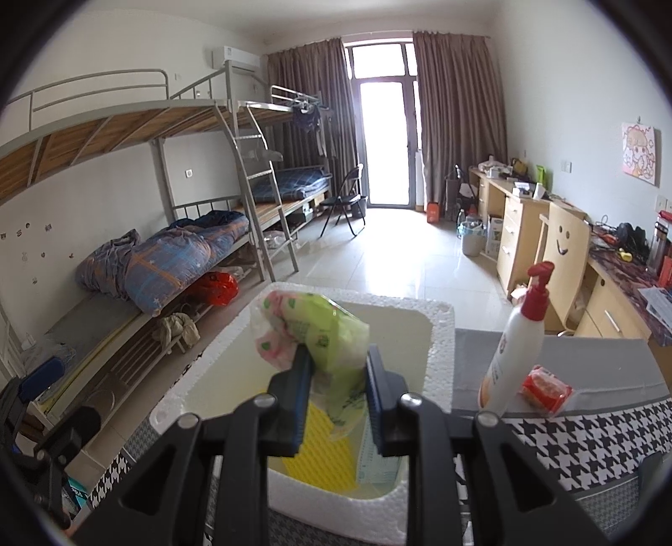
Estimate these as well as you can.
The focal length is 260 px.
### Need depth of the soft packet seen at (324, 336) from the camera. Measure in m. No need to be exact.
about 0.1 meters

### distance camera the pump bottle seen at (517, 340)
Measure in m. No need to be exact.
about 0.2 meters

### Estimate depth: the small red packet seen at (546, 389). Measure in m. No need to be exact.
about 0.2 meters

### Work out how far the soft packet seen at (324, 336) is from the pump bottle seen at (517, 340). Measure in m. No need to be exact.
about 0.2 meters

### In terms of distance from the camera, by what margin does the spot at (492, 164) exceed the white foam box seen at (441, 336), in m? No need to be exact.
about 2.1 meters

